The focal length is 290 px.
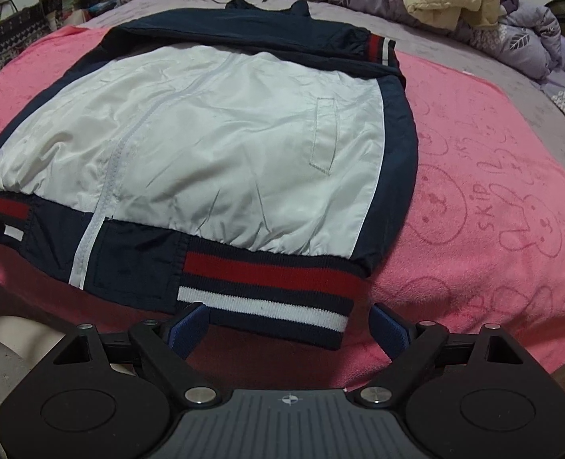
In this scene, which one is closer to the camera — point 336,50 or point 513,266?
point 513,266

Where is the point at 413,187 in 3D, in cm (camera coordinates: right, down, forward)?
(9.7, -3.1, 20.8)

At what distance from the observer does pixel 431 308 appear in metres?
0.186

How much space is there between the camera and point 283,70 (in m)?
0.333

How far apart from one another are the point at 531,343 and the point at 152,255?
339mm

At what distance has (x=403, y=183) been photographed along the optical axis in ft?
0.668

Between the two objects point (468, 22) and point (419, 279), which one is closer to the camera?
point (419, 279)

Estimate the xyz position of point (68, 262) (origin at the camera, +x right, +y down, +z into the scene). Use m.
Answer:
(-0.150, 0.022, 0.170)

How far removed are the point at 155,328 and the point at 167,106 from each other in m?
0.195

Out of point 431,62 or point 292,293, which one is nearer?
point 292,293

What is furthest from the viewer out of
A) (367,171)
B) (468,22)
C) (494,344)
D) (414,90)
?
(468,22)

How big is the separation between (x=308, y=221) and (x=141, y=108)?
17.9 cm

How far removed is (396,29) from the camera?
69.1 cm

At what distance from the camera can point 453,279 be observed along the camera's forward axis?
0.183 meters

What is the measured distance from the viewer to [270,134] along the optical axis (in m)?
0.198

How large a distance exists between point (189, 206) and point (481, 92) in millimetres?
582

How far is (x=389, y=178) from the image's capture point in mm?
200

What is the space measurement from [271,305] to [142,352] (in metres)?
0.096

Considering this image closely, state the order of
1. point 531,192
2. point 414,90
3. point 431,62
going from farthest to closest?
point 431,62 > point 414,90 > point 531,192

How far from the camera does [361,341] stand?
202 millimetres

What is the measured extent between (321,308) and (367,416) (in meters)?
0.114

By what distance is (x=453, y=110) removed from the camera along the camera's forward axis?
0.351 m

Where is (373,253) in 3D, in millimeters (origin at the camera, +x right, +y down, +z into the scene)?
(54, 14, 174)
